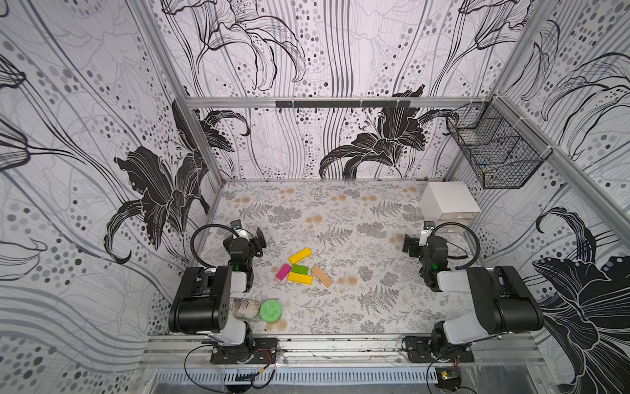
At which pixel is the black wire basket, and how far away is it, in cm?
(498, 145), 90.8 cm
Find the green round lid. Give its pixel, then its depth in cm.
(270, 310), 79.1 cm
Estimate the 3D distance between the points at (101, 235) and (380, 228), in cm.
92.8
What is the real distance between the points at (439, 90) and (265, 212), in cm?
88.0
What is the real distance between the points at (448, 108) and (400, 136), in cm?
21.2
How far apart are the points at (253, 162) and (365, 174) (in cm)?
57.9
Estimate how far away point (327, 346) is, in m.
0.768
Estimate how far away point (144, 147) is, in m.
0.742
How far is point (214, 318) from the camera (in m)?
0.446
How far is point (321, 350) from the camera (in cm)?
76.7
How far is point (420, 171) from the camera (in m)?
1.244
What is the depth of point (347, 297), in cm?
86.0
